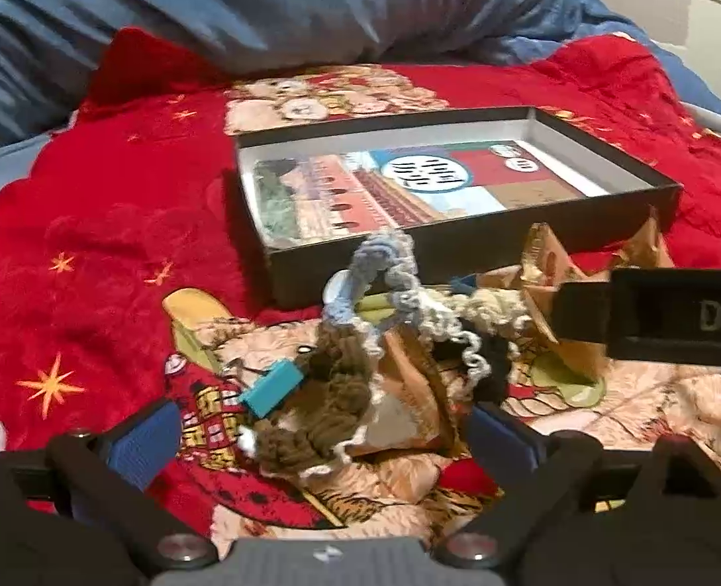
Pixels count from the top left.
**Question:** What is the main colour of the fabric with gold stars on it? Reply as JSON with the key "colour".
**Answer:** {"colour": "red"}

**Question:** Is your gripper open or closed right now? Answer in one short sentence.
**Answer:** My gripper is open.

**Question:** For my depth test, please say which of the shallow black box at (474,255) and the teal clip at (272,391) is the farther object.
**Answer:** The shallow black box

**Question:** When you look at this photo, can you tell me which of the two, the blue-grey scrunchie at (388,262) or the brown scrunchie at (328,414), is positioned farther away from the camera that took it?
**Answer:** The blue-grey scrunchie

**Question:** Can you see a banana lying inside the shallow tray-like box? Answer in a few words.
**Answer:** No, there isn't one.

